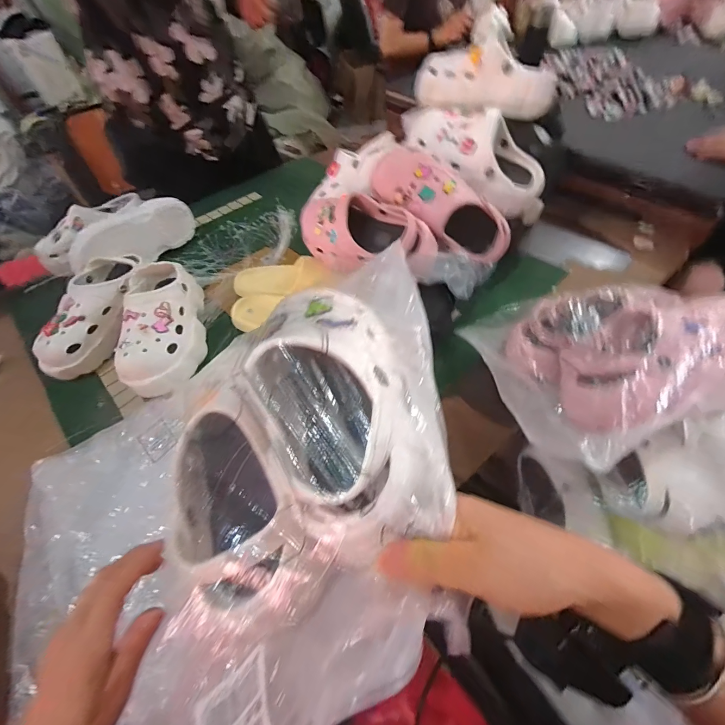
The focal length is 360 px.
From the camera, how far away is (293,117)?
144.7 centimetres

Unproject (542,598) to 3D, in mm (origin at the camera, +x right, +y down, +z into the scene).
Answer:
(88, 116, 175)

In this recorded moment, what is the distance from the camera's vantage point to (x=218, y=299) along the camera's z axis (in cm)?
74.8

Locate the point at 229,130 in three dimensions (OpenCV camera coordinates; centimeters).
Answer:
(-34.6, -60.1, 92.7)

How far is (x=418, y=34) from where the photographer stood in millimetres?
1469

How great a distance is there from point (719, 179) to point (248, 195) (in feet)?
3.691

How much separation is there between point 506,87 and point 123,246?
2.687ft

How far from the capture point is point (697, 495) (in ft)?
1.392

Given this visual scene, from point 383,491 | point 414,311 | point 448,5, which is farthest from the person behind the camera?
point 448,5

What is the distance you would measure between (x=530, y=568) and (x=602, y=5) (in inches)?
80.76

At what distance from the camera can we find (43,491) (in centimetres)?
49.6

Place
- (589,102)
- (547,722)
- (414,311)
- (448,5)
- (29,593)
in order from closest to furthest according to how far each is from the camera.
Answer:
(414,311), (29,593), (547,722), (589,102), (448,5)

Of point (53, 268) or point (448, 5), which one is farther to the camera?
point (448, 5)

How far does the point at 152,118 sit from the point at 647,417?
3.623 ft

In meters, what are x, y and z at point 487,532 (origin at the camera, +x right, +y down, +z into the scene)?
(0.066, 0.090, 0.189)

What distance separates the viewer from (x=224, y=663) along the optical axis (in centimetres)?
21.2

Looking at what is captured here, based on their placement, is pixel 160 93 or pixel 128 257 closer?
pixel 128 257

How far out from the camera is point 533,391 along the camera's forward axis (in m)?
0.484

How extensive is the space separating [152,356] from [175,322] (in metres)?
0.071

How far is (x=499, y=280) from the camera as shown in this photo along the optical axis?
2.412ft

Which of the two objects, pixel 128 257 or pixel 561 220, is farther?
pixel 561 220

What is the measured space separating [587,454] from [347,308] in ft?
0.959

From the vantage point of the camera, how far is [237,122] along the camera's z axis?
36.58 inches
